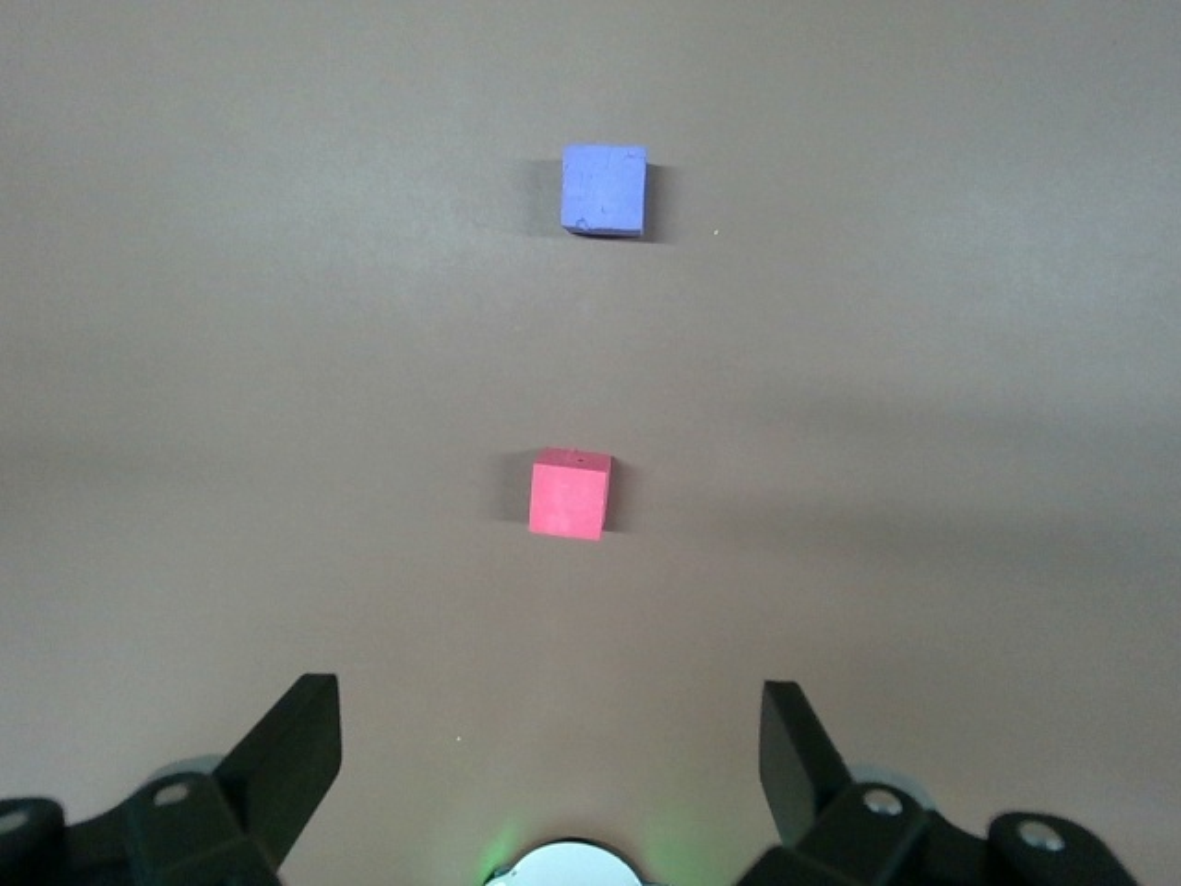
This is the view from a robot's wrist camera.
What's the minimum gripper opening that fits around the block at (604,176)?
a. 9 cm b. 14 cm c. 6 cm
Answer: c
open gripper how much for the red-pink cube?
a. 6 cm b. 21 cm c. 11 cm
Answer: a
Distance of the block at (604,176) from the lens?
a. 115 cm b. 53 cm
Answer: b
